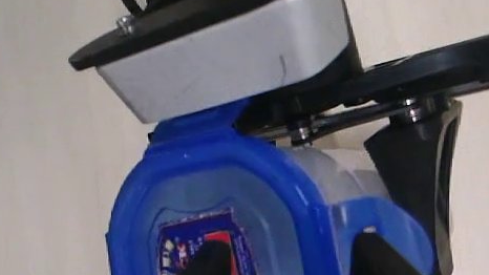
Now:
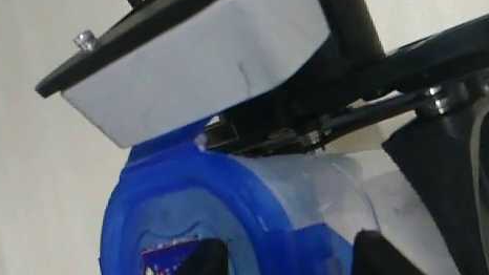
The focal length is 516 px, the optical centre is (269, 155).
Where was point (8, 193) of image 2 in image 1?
out of view
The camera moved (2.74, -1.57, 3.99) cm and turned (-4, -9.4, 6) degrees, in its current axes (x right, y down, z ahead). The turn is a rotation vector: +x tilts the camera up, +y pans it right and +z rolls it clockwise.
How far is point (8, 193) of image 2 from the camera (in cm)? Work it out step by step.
Match in image 1: out of view, so can't triangulate
Estimated depth: about 32.7 cm
